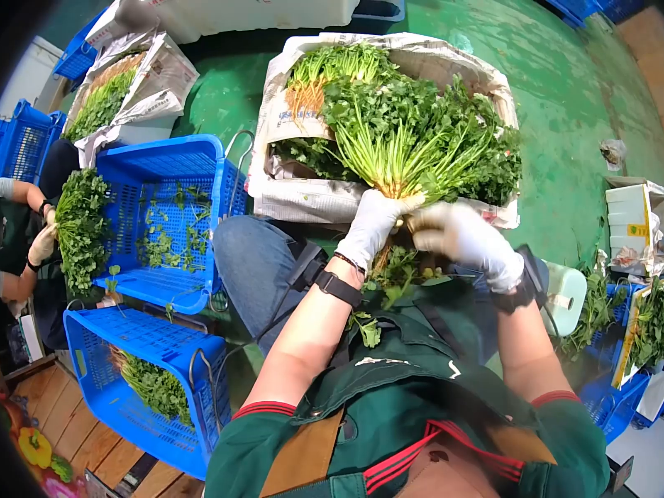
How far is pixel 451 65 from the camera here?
47.9cm

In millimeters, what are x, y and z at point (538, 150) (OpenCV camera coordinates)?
(845, -430, 746)

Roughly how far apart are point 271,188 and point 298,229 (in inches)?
7.95

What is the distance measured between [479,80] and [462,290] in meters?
0.555

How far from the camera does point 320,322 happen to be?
0.311 m

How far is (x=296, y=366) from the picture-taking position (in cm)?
27.7

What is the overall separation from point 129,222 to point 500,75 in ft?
4.571

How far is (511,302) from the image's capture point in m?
0.244

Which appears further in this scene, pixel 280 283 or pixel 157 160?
pixel 157 160

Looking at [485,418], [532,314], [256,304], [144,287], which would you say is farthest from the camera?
[144,287]

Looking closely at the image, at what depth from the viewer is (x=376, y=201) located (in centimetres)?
35.6

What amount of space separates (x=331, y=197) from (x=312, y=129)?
135 millimetres

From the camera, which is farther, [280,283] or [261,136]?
[261,136]

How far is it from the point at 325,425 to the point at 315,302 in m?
0.172

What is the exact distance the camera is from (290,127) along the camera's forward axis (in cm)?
43.0

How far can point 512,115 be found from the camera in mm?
452

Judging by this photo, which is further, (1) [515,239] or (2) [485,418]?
(1) [515,239]

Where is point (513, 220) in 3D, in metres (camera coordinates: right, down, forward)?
(0.400, -0.067, 0.463)

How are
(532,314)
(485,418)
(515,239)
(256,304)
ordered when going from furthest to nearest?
1. (515,239)
2. (256,304)
3. (532,314)
4. (485,418)

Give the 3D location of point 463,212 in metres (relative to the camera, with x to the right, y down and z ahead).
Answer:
(0.159, -0.046, 0.280)

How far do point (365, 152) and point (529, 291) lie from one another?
29.2cm

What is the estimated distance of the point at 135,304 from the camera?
78.7 centimetres

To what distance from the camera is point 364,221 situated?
343mm
